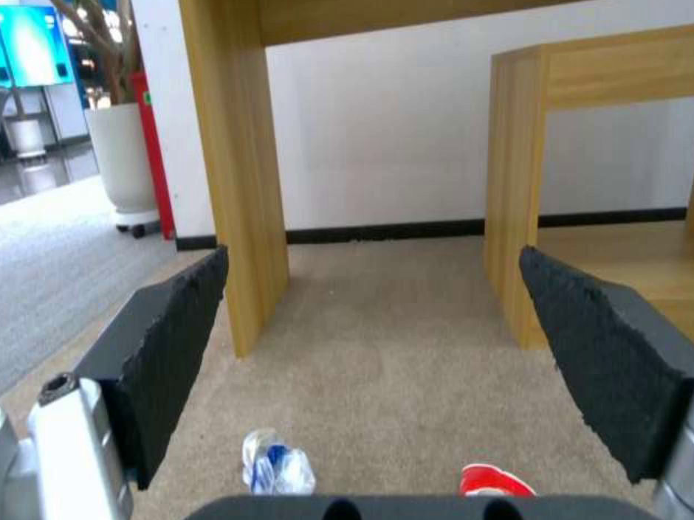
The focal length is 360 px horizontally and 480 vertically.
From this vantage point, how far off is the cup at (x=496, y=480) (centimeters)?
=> 51
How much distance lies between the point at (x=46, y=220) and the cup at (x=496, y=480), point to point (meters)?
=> 2.76
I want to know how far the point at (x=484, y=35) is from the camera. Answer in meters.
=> 1.16
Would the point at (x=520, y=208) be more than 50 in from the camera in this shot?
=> no
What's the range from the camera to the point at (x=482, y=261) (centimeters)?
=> 115
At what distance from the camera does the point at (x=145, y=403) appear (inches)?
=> 3
